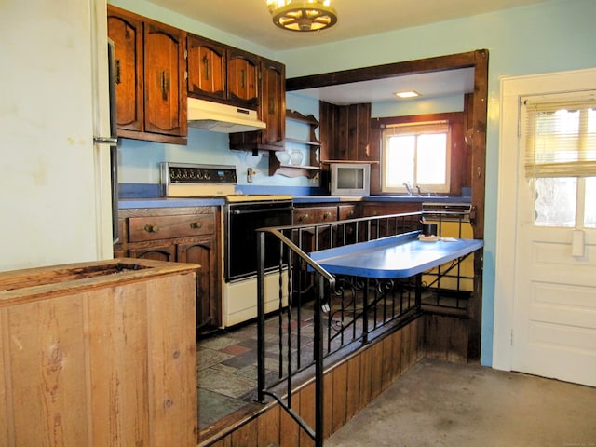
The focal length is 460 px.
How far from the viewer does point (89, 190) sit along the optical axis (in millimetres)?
1350

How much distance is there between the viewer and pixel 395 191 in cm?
591

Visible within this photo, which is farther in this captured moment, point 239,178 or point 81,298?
point 239,178

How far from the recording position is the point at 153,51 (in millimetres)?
3010

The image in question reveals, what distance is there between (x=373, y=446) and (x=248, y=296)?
147cm

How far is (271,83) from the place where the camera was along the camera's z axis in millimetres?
3980

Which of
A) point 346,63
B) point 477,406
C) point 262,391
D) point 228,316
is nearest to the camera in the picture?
point 262,391

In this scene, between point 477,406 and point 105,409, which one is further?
point 477,406

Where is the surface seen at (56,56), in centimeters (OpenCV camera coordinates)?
(-67, -46, 127)

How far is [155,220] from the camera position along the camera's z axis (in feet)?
9.11

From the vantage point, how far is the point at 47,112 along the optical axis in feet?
4.08

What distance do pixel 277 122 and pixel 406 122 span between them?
7.49 ft

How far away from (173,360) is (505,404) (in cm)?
230

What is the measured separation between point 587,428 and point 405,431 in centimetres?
98

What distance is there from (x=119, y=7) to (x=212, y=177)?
1477 mm

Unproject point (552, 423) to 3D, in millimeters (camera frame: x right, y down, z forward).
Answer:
(1391, 1091, 2504)

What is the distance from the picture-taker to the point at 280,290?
2010mm

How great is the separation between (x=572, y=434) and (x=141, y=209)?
2.64m

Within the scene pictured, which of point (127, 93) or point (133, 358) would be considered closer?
point (133, 358)

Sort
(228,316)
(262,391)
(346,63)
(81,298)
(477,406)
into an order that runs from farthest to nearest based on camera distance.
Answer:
(346,63) > (228,316) > (477,406) > (262,391) > (81,298)

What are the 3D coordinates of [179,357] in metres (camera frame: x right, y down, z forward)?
(-0.31, 0.34, 1.18)

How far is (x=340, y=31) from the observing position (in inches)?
142

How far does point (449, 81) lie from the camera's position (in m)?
4.77
